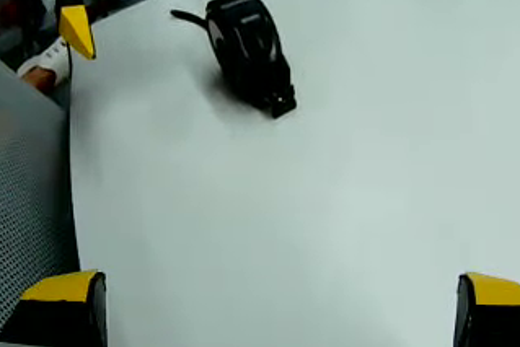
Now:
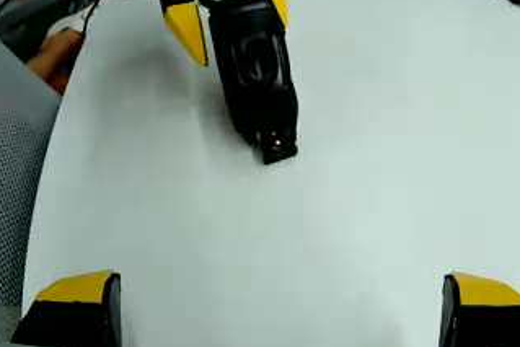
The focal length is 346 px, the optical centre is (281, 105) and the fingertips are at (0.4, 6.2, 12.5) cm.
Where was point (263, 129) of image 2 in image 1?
[267, 92]
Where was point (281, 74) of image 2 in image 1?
[274, 48]
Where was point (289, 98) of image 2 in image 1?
[283, 66]
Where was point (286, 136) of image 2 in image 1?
[285, 93]
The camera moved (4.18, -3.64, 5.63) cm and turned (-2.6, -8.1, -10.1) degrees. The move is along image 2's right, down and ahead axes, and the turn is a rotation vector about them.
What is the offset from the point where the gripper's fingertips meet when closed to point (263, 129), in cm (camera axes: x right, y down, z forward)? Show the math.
Same point in image 1: (267, 92)
Lens distortion: small
Without the rotation = (267, 92) rotated by (2.6, 8.1, 10.1) degrees = (320, 78)
Parallax in x = 320 - 263 = 57 px
Pixels from centre = 320 - 281 = 39 px
Depth = (focal length * move right - pixels from centre * move ahead) / parallax = (346 * 4.18 - 39 * 5.63) / 57 = (1446.28 - 219.57) / 57 = 1226.71 / 57 = 21.5 cm
Right of the camera = (x - centre x) * depth / focal length = (263 - 281) * 21.5 / 346 = -1.1 cm
Down from the camera = (y - centre y) * depth / focal length = (129 - 105) * 21.5 / 346 = 1.5 cm
Offset = (right, down, depth) - fingertips = (-1.1, 1.5, 21.5) - (0.4, 6.2, 12.5) = (-1.5, -4.7, 9.0) cm
Would the fingertips close on that exact spot? no
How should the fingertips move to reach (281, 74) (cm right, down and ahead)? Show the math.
Same point in image 1: (274, 48)
Lens distortion: small
Without the rotation = (274, 48) rotated by (2.6, 8.1, 10.1) degrees = (335, 35)
Parallax in x = 335 - 281 = 54 px
Pixels from centre = 335 - 281 = 54 px
Depth = (focal length * move right - pixels from centre * move ahead) / parallax = (346 * 4.18 - 54 * 5.63) / 54 = (1446.28 - 304.02) / 54 = 1142.26 / 54 = 21.2 cm
Right of the camera = (x - centre x) * depth / focal length = (281 - 281) * 21.2 / 346 = 0.0 cm
Down from the camera = (y - centre y) * depth / focal length = (74 - 105) * 21.2 / 346 = -1.9 cm
Offset = (right, down, depth) - fingertips = (0.0, -1.9, 21.2) - (0.4, 6.2, 12.5) = (-0.4, -8.1, 8.7) cm
Would the fingertips close on that exact spot? no
